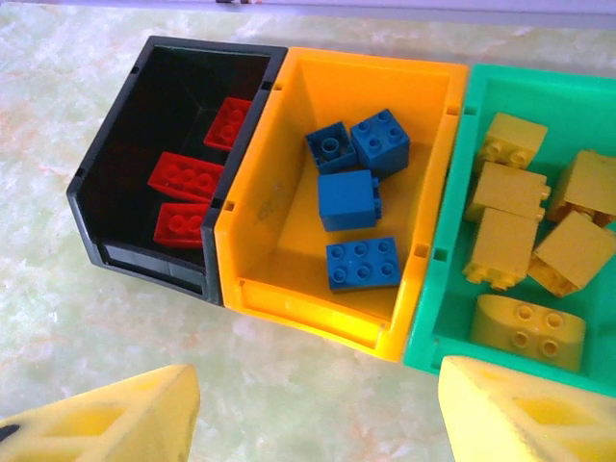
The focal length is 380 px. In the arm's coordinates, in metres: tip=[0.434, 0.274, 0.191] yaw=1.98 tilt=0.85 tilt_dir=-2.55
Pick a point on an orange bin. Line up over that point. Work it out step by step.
Orange bin: at (260, 221)
Going straight down, the gripper lands at: (371, 383)
Gap right in the picture: about -0.063 m
Gap up in the picture: about 0.104 m
Picture right, in the arm's axes = (cos(yaw), sin(yaw)) = (cos(1.98), sin(1.98)) = (-0.398, 0.917)
Picture up, in the arm's axes = (-sin(yaw), cos(yaw)) = (-0.917, -0.398)
Move = gap right * picture right + gap up * picture up = -0.063 * (-0.398, 0.917) + 0.104 * (-0.917, -0.398) = (-0.070, -0.099) m
Target = tip + move = (0.434, 0.274) + (-0.070, -0.099) = (0.364, 0.175) m
Length of the move = sqrt((-0.070)^2 + (-0.099)^2) = 0.121 m
Lined up before moving (within 0.02 m)? 0.121 >= 0.02, so no
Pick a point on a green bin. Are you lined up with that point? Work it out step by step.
Green bin: at (452, 241)
Going straight down, the gripper lands at: (371, 383)
Gap right in the picture: about 0.054 m
Gap up in the picture: about 0.066 m
Picture right, in the arm's axes = (cos(yaw), sin(yaw)) = (cos(1.98), sin(1.98)) = (-0.398, 0.917)
Picture up, in the arm's axes = (-sin(yaw), cos(yaw)) = (-0.917, -0.398)
Move = gap right * picture right + gap up * picture up = 0.054 * (-0.398, 0.917) + 0.066 * (-0.917, -0.398) = (-0.082, 0.023) m
Target = tip + move = (0.434, 0.274) + (-0.082, 0.023) = (0.352, 0.297) m
Length of the move = sqrt((-0.082)^2 + 0.023^2) = 0.085 m
Lined up (within 0.02 m)? 0.085 >= 0.02, so no
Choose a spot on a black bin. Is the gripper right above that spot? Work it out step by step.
Black bin: at (96, 173)
Going straight down, the gripper lands at: (371, 383)
Gap right in the picture: about -0.177 m
Gap up in the picture: about 0.142 m
Picture right, in the arm's axes = (cos(yaw), sin(yaw)) = (cos(1.98), sin(1.98)) = (-0.398, 0.917)
Picture up, in the arm's axes = (-sin(yaw), cos(yaw)) = (-0.917, -0.398)
Move = gap right * picture right + gap up * picture up = -0.177 * (-0.398, 0.917) + 0.142 * (-0.917, -0.398) = (-0.060, -0.219) m
Target = tip + move = (0.434, 0.274) + (-0.060, -0.219) = (0.374, 0.055) m
Length of the move = sqrt((-0.060)^2 + (-0.219)^2) = 0.227 m
Lined up (within 0.02 m)? 0.227 >= 0.02, so no
